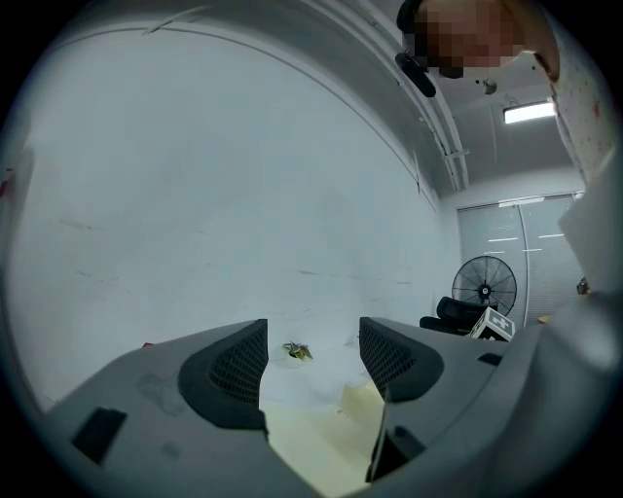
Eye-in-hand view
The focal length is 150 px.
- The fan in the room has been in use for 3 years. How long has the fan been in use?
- 3 years
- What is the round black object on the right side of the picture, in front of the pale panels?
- It is a fan with a round wire guard.
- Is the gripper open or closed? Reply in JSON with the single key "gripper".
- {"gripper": "open"}
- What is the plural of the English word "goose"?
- Geese
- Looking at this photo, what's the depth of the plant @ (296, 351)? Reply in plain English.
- I'd estimate 37.4cm.
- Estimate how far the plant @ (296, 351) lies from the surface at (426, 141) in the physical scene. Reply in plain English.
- About 344.2cm.
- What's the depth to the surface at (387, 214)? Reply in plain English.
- About 84.8cm from the camera.
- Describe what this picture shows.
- A fisheye view from a gripper with two dark textured fingers faces a large white wall, with a person leaning in at the upper right and a fan in the background.
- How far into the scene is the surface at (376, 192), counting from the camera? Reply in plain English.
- Around 79.1cm.
